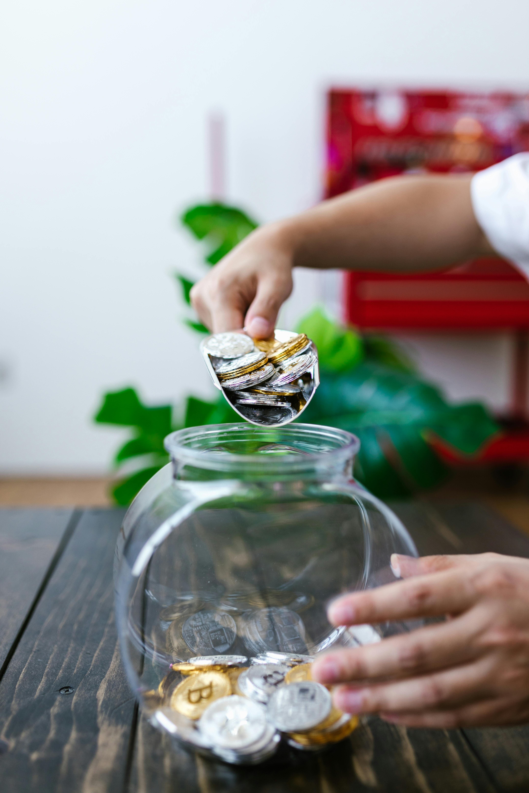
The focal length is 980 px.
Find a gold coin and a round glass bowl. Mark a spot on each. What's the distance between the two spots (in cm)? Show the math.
Gold coin: pixel (326, 734), depth ≈ 54.5 cm
Round glass bowl: pixel (246, 549), depth ≈ 64.9 cm
Gap across the image ≈ 9.8 cm
Depth gap = 64.9 − 54.5 = 10.4 cm
Total distance = √(gap across the image² + depth gap²) = √(9.8² + 10.4²) = 14.3 cm
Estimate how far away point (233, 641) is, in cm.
61.9
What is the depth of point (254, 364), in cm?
70.3
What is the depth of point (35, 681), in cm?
63.8
